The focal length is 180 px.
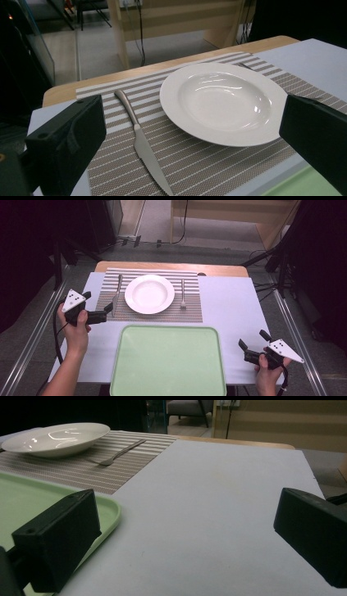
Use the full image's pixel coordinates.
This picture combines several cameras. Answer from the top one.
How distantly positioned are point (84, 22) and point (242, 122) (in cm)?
343.8

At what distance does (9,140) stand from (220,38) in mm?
2161

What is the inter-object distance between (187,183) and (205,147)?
0.060 m

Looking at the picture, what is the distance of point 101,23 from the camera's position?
2.967 meters

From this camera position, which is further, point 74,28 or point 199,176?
point 74,28

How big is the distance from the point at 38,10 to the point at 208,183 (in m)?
3.164

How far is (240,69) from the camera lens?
364 mm

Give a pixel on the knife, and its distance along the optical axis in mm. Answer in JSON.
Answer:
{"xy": [143, 144], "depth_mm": 257}

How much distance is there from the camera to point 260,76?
1.126ft

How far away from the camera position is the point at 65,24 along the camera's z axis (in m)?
2.946

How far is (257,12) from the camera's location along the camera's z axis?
58.98 inches

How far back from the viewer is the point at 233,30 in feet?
6.301

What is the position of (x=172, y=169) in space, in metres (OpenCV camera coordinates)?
(-0.001, 0.093, 0.231)

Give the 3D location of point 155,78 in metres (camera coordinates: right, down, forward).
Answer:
(-0.039, -0.043, 0.399)

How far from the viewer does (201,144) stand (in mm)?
260

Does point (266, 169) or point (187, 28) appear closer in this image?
point (266, 169)

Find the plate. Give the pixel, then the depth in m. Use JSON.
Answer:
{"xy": [222, 101], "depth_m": 0.327}

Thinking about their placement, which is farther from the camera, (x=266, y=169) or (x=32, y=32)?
(x=32, y=32)

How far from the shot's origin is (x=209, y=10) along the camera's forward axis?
1652mm
